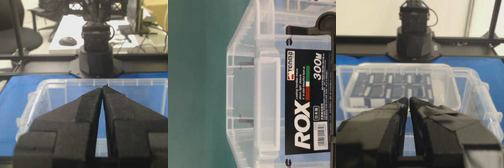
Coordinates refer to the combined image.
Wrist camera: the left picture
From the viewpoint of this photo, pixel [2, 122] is 0.524 metres away.
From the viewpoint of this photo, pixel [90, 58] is 0.654 metres away.
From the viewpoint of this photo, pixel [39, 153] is 0.079 metres away.
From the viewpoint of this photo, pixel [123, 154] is 0.077 metres away.
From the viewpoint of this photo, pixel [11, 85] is 0.661 metres away.
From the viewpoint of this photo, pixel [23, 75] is 0.713 metres away.
